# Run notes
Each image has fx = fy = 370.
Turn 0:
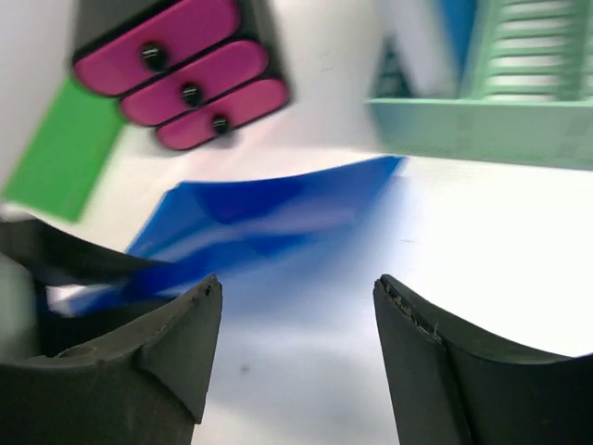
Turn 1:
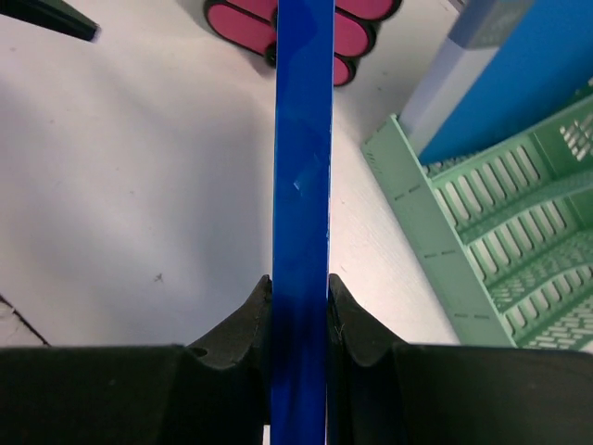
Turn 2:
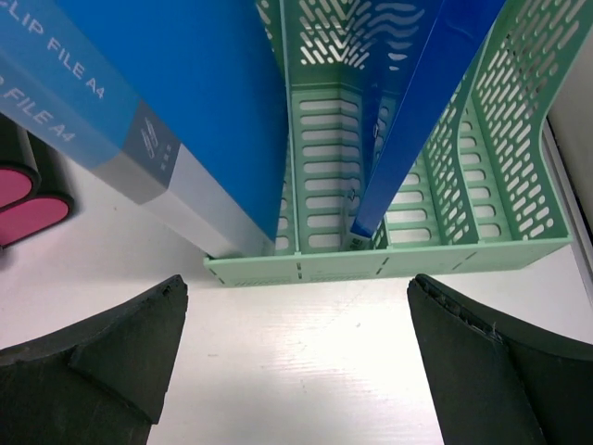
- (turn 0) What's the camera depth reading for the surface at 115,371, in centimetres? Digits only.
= 6.3
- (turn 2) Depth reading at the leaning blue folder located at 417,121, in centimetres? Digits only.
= 16.7
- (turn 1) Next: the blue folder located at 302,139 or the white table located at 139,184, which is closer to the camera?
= blue folder
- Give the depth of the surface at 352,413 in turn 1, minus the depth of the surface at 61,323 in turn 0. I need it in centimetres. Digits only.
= -9.9
